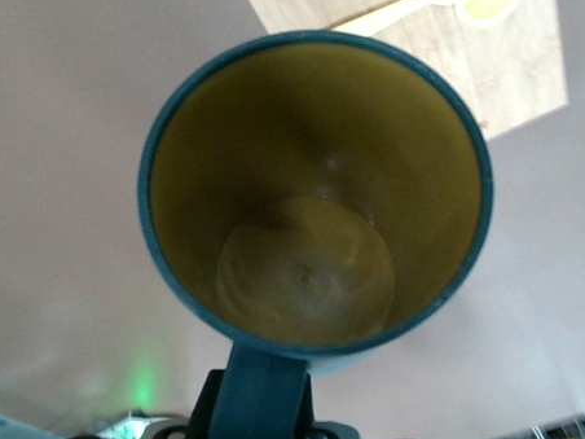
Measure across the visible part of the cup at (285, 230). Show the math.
Actual size ≈ 7.3 cm
Endpoints: (161, 111), (397, 337)
Apparent size = sqrt((397 - 161)^2 + (337 - 111)^2) = 327 px
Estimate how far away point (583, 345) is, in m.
1.003
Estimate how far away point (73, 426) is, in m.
0.985
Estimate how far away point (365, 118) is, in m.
0.140
